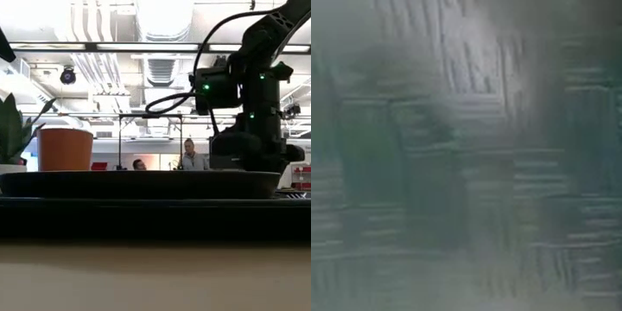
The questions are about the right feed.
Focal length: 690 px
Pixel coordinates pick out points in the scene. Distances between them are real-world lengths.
d(point <593, 99>, point <397, 37>) = 2.8 centimeters
point <493, 148> distance from lens = 10.2 centimeters
camera-to-point <593, 99> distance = 9.7 centimeters
camera depth of point <599, 24> = 9.5 centimeters
point <599, 24> → point <326, 9> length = 3.7 centimeters
point <553, 148> depth (from camera) = 10.0 centimeters
point <326, 9> depth from viewpoint = 10.2 centimeters
